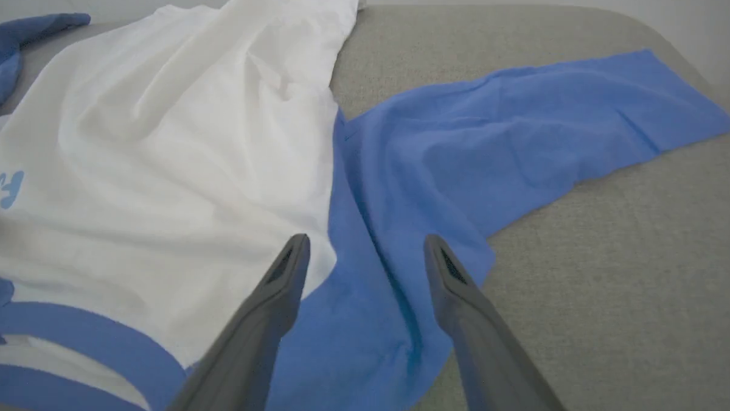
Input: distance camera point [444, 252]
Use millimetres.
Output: 95mm
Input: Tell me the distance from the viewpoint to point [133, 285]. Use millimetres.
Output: 151mm
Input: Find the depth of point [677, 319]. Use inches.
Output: 5.7in
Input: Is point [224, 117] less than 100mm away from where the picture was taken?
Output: No
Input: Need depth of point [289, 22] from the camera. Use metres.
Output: 0.280m
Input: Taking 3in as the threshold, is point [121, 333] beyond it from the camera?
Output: Yes
